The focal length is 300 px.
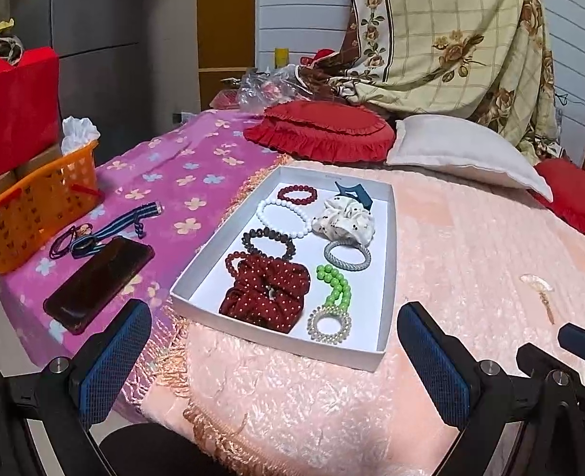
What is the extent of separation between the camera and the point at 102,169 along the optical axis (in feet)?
1.903

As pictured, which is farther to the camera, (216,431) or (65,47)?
(65,47)

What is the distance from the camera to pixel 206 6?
43.97 inches

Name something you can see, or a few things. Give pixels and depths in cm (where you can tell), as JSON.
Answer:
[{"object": "cream dotted scrunchie", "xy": [345, 220], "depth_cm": 36.3}, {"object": "dark red polka-dot scrunchie", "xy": [266, 292], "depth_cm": 29.0}, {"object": "orange basket", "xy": [24, 218], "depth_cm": 30.1}, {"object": "clear coil hair tie", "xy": [329, 326]}, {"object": "dark red bead bracelet", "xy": [298, 194]}, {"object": "grey coil hair tie", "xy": [346, 255]}]

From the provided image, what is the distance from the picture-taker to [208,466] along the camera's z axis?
0.173 meters

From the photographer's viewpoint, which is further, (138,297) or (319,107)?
(319,107)

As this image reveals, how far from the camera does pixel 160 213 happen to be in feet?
1.444

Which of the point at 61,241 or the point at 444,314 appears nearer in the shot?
the point at 444,314

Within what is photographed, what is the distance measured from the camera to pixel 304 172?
1.688 ft

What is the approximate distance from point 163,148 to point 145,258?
43.3 cm

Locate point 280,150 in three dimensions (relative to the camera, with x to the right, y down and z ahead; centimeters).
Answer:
(-2.7, -20.6, 67.2)

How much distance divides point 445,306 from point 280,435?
229 mm

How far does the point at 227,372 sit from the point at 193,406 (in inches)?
1.85

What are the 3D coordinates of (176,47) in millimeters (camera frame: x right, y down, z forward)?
(-633, -1058, 1300)

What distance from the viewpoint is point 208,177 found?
0.547 metres

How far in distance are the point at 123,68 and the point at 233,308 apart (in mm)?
1352

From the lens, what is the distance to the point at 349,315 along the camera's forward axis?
0.956ft

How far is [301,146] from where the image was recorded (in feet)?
2.033
